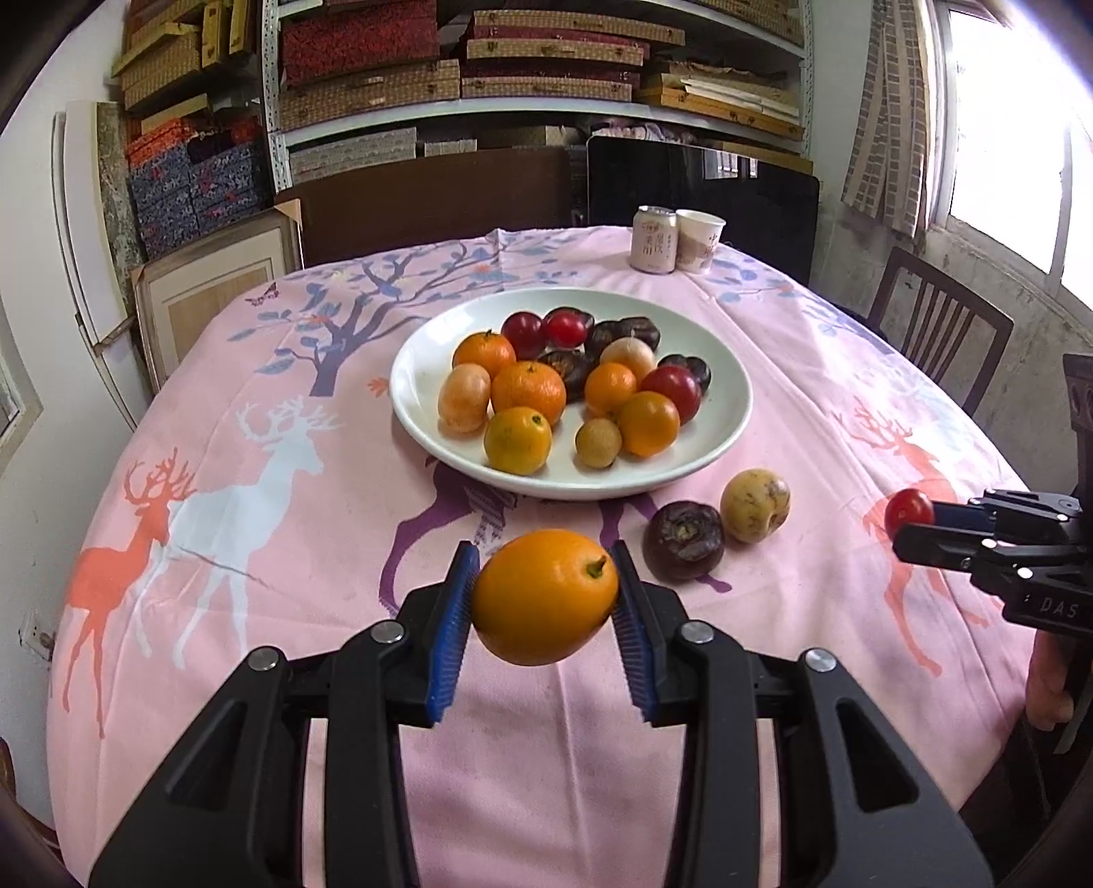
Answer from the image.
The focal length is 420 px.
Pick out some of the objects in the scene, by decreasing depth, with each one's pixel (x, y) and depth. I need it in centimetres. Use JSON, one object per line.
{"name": "black television", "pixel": [769, 210], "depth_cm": 116.1}
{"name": "white paper cup", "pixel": [699, 232], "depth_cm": 49.2}
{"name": "silver drink can", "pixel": [655, 231], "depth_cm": 49.1}
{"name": "white plate", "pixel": [420, 367], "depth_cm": 29.9}

